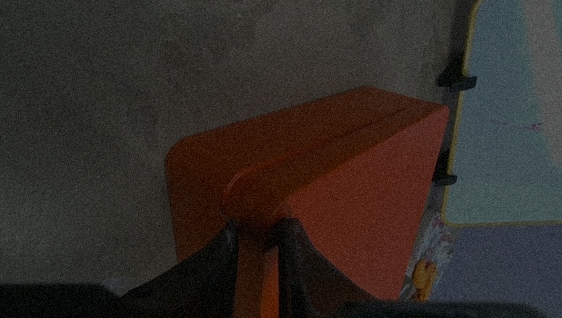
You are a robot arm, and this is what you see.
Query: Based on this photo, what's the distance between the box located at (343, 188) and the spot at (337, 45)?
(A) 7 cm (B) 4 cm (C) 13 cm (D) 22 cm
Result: (C)
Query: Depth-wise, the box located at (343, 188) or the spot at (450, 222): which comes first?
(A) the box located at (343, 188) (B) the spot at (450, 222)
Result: (A)
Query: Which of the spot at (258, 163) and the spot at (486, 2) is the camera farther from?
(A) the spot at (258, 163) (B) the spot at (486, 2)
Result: (B)
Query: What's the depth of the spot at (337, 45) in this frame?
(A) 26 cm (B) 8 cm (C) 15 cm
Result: (A)
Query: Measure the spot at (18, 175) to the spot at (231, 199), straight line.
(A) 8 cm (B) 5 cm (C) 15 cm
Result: (A)
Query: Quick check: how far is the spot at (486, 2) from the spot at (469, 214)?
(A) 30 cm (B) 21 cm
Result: (A)
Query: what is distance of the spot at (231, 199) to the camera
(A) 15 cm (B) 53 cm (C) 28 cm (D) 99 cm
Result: (A)
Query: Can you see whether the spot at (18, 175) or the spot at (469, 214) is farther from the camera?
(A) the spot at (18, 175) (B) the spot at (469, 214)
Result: (B)
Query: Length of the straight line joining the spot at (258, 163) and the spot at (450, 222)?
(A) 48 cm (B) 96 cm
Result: (A)
